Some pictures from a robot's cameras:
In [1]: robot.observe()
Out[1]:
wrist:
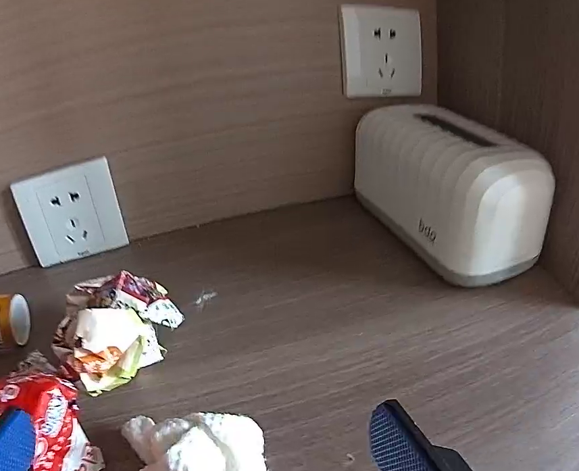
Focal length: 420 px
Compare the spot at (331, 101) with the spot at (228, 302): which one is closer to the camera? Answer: the spot at (228, 302)
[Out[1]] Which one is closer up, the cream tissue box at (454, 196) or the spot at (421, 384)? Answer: the spot at (421, 384)
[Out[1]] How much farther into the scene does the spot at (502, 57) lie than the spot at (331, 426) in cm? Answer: around 10.3 centimeters
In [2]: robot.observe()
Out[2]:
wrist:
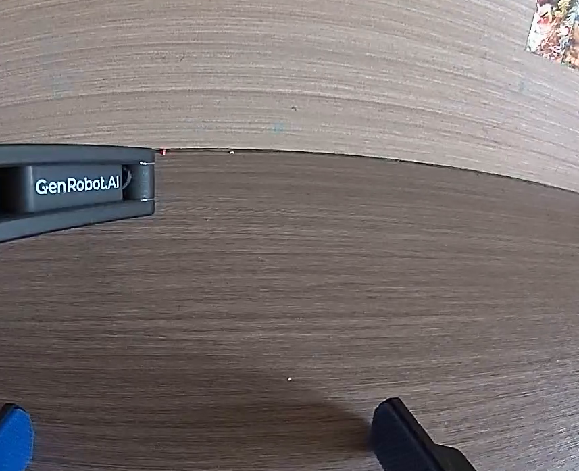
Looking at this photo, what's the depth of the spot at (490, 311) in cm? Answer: around 15.5 centimeters
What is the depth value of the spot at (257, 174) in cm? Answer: around 18.3 centimeters
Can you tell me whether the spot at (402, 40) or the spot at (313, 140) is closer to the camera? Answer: the spot at (402, 40)
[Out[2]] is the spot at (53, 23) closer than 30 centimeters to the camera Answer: yes
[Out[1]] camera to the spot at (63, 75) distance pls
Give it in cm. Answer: around 26.8 centimeters
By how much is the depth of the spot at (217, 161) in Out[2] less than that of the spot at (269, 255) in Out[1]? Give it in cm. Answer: 13.9 centimeters
